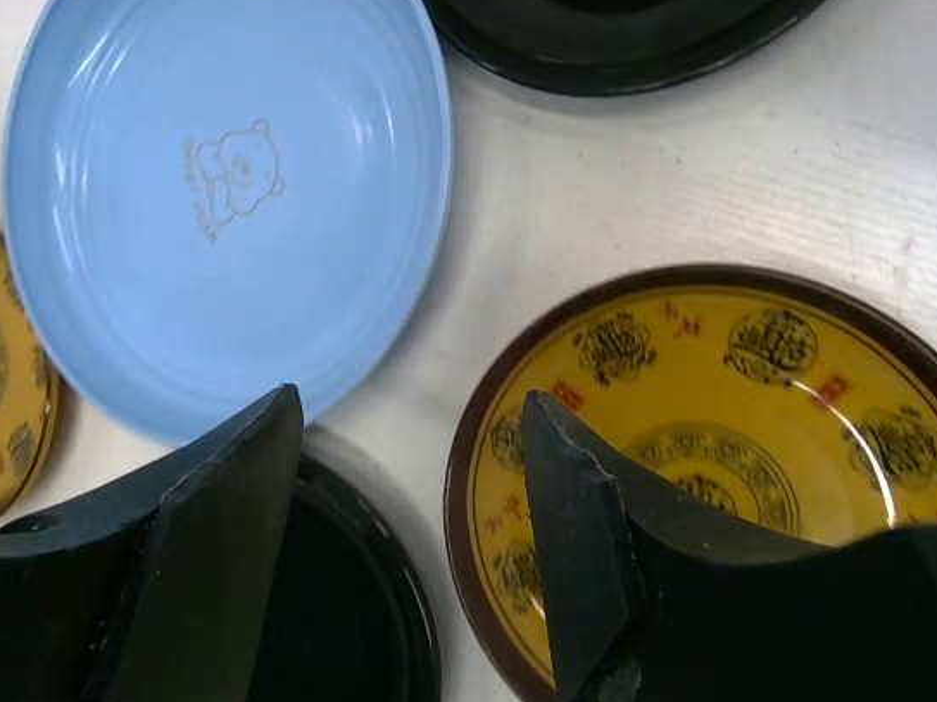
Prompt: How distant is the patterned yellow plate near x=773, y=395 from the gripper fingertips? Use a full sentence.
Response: The Euclidean distance from the gripper fingertips to the patterned yellow plate near x=773, y=395 is 10.8 cm.

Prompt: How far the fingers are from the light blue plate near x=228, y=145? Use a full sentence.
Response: The light blue plate near x=228, y=145 lies roughly 16.2 cm from the fingertips.

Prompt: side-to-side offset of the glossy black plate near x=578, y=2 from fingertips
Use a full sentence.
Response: Centering the tool tip on the glossy black plate near x=578, y=2 calls for a sideways translation of 4.8 cm right.

